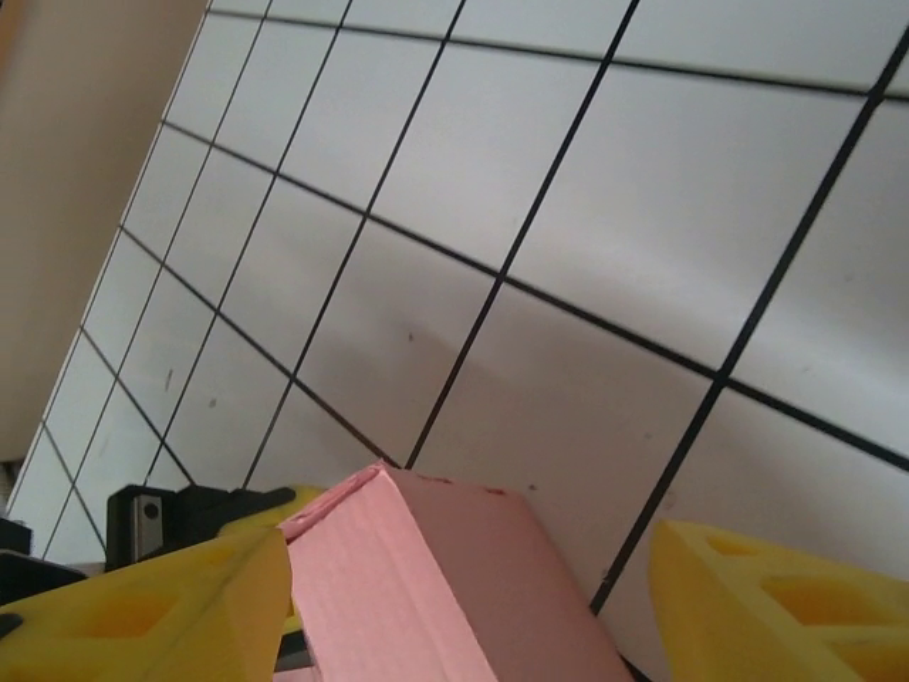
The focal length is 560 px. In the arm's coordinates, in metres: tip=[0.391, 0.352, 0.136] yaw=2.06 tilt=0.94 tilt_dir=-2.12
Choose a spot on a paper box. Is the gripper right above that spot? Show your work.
Paper box: at (431, 578)
Going straight down, the gripper lands at: (670, 534)
Offset right in the picture: about -0.027 m
Offset up in the picture: about -0.007 m
Picture right, in the arm's axes = (cos(yaw), sin(yaw)) = (cos(2.06), sin(2.06)) = (-0.470, 0.883)
Picture up, in the arm's axes = (-sin(yaw), cos(yaw)) = (-0.883, -0.470)
Move = offset right * picture right + offset up * picture up = -0.027 * (-0.470, 0.883) + (-0.007) * (-0.883, -0.470) = (0.019, -0.021) m
Goal = tip + move = (0.391, 0.352) + (0.019, -0.021) = (0.410, 0.331) m
Distance to move = sqrt(0.019^2 + (-0.021)^2) = 0.028 m
Lined up (within 0.02 m)? 0.028 >= 0.02, so no
